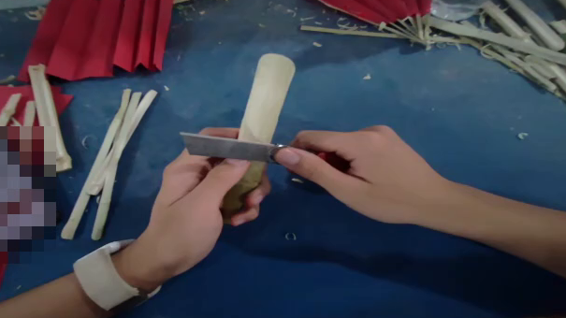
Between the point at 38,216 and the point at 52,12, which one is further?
the point at 52,12

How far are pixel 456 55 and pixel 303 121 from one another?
9.04 inches

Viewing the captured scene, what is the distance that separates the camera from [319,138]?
21.4cm

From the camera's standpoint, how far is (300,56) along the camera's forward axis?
373 mm

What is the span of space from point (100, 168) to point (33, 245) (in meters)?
0.112

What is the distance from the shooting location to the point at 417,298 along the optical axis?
9.73 inches

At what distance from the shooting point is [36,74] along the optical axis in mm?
335

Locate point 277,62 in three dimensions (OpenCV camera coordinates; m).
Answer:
(-0.004, -0.075, 0.173)

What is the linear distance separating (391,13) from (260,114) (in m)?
0.343

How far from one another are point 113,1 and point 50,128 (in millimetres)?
289

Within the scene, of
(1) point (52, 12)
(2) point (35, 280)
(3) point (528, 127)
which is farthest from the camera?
(1) point (52, 12)

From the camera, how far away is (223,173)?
0.189 m

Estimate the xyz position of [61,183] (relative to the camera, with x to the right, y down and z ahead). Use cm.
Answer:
(-23.0, 3.4, 27.7)

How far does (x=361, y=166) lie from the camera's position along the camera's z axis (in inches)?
8.17

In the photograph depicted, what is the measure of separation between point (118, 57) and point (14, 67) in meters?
0.148

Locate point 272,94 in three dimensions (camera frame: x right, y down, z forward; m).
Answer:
(-0.007, -0.053, 0.183)

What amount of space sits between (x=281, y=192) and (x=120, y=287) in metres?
0.162

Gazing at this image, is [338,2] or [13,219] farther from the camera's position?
[338,2]

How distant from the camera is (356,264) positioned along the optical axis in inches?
9.91

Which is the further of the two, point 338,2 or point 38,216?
point 338,2

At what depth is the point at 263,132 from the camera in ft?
0.645

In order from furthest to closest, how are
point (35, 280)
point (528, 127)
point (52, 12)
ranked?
point (52, 12)
point (528, 127)
point (35, 280)

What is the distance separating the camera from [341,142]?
0.686 ft
